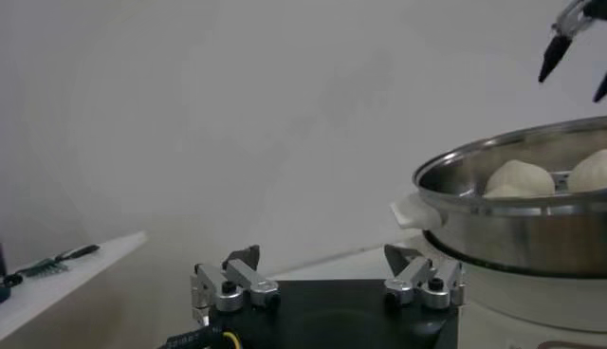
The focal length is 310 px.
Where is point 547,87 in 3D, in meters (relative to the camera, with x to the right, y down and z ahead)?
(0.509, -0.189, 0.650)

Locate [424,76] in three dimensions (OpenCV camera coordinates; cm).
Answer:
(25.0, -21.4, 65.8)

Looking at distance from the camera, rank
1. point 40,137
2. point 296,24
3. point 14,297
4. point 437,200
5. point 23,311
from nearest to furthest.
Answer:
1. point 437,200
2. point 23,311
3. point 14,297
4. point 296,24
5. point 40,137

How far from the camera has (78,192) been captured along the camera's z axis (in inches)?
28.71

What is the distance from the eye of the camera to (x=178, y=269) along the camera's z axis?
76.8 cm

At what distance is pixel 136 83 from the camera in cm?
67.6

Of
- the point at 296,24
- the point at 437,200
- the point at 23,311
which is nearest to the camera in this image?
the point at 437,200

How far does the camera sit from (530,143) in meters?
0.46

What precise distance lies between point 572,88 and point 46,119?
114.7cm

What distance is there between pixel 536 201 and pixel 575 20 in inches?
11.96

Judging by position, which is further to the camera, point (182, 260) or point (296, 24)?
point (182, 260)

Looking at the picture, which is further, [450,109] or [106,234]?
[106,234]

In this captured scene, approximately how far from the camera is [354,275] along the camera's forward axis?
64.9 centimetres

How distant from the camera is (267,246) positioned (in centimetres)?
74.9

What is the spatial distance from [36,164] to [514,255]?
0.93m

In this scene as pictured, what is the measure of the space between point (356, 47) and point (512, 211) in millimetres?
499

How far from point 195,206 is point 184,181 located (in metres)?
0.06

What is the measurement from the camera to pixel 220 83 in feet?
2.21

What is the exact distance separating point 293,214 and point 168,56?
441mm

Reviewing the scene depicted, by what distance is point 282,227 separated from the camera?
738 mm

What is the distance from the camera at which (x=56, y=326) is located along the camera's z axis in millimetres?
812

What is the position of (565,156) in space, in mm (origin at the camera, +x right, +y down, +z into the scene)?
(370, -31, 440)

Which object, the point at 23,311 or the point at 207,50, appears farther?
the point at 207,50
